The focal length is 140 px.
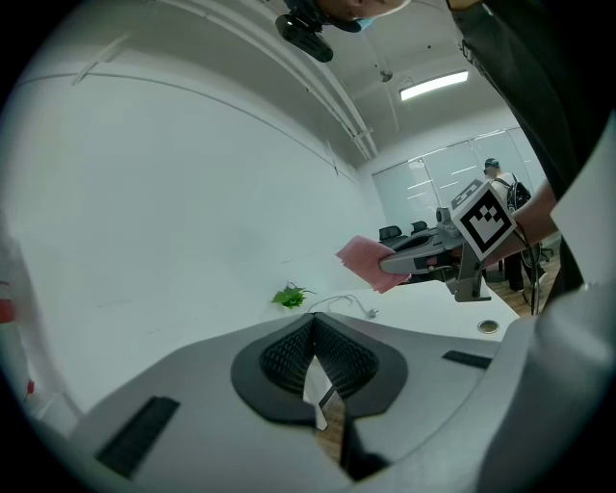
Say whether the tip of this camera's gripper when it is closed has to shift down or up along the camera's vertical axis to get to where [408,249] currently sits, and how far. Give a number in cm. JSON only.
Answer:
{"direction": "up", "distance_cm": 4.7}

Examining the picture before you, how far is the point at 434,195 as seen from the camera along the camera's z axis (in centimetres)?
207.8

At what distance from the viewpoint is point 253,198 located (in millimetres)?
728

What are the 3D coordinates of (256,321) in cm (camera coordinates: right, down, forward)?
(-23.8, 34.2, 59.1)

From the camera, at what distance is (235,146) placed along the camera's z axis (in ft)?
2.223

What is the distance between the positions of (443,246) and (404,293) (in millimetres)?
692

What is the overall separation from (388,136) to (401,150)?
0.412 meters

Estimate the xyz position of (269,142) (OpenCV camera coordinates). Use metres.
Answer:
(-0.289, -0.756, 0.918)

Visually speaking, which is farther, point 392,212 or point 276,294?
point 392,212

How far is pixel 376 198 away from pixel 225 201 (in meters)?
2.791

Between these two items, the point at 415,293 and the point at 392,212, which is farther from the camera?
the point at 392,212

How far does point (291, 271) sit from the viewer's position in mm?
836

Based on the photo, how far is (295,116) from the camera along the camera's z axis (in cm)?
132.2

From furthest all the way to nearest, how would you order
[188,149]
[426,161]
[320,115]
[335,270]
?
[426,161] → [320,115] → [335,270] → [188,149]

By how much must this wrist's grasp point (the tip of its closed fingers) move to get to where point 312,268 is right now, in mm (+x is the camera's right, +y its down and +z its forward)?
(13, 103, 880)

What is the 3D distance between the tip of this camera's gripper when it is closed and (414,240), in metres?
0.204

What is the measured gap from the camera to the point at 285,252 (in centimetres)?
83.2

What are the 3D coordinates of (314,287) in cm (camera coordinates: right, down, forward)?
(3.4, 28.5, 96.3)

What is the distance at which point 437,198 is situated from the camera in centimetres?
205.1

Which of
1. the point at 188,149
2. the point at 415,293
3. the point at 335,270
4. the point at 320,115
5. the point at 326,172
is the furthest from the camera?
the point at 320,115

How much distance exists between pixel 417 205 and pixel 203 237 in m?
3.101

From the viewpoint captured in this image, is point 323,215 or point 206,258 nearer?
point 206,258

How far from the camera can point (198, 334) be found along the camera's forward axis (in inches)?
15.51

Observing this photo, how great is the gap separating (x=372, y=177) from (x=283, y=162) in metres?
2.339

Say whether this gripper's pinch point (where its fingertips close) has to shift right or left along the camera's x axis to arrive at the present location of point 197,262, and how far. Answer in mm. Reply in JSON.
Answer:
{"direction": "left", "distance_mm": 423}

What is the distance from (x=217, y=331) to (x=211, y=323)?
0.135 feet

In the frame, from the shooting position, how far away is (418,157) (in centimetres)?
208.1
